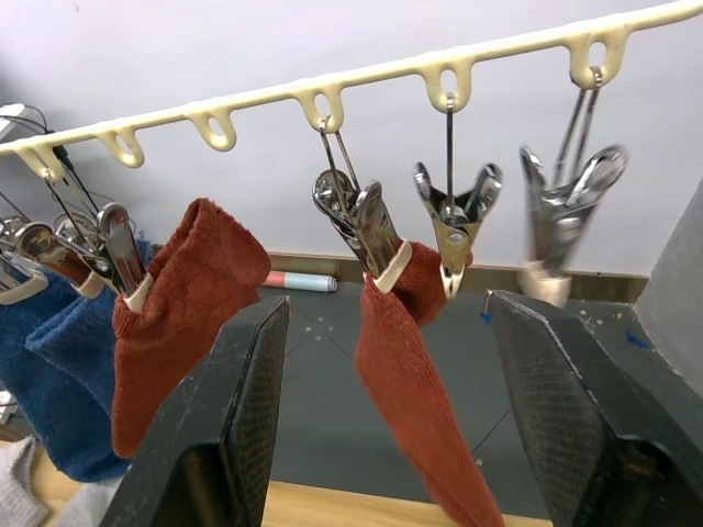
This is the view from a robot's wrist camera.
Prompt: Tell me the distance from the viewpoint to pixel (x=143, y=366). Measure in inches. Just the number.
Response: 7.7

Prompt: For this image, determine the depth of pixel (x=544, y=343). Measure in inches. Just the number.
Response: 3.0

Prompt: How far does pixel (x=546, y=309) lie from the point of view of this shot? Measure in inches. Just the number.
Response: 3.4

